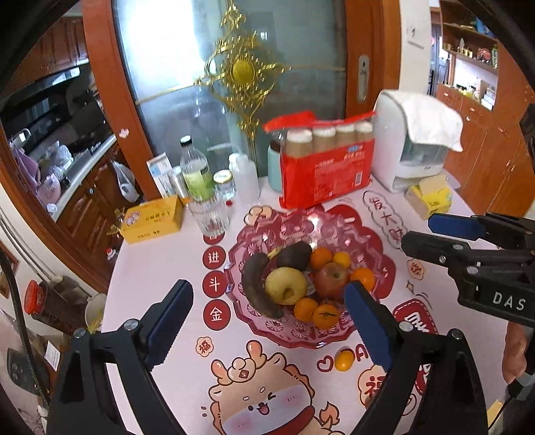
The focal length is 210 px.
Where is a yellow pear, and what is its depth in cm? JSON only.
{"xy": [286, 286], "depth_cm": 32.1}
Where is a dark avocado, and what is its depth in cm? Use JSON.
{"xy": [294, 256], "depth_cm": 37.0}
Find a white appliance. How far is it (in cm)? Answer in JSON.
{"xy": [411, 150], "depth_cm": 41.3}
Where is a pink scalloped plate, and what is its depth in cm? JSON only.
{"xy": [291, 334], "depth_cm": 27.5}
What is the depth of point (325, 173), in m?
0.454
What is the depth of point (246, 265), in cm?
35.4
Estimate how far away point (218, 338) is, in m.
0.325
